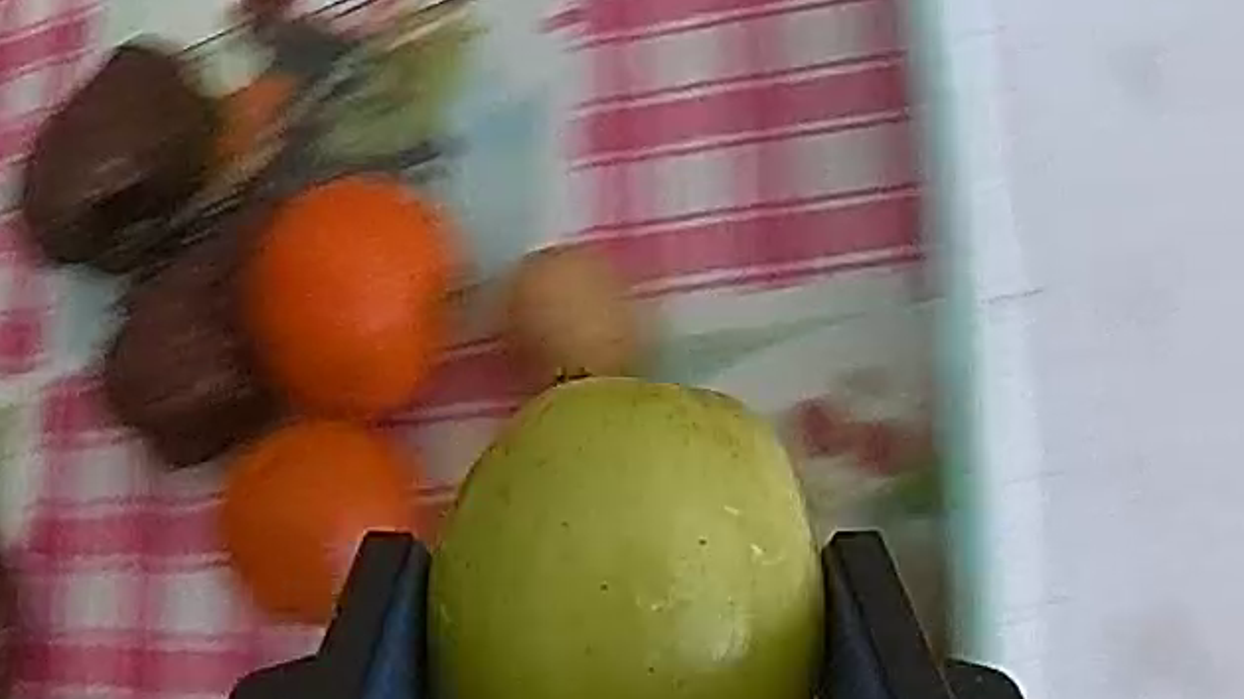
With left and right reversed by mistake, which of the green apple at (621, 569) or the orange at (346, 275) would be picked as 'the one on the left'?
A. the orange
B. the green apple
B. the green apple
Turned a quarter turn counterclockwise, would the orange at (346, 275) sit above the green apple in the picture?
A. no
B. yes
A. no
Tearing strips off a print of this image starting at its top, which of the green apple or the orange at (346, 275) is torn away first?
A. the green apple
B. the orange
B. the orange
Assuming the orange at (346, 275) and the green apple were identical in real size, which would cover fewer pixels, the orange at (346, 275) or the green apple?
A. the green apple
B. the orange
B. the orange
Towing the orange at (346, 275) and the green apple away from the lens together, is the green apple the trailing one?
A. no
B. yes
B. yes
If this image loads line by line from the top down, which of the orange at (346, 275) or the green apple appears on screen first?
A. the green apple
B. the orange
B. the orange
